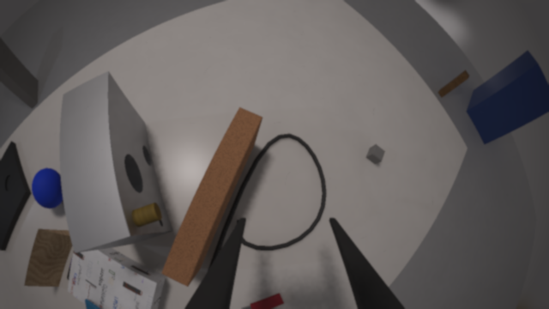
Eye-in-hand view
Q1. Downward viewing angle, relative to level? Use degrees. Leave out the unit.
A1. 69

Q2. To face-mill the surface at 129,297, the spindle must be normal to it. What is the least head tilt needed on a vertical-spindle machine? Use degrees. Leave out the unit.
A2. 0

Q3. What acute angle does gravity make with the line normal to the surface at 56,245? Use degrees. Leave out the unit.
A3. 77

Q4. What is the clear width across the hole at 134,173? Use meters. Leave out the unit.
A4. 0.038

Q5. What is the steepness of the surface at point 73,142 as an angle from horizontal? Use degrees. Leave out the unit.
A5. 0

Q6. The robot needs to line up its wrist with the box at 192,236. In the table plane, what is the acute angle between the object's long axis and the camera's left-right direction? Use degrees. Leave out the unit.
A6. 69

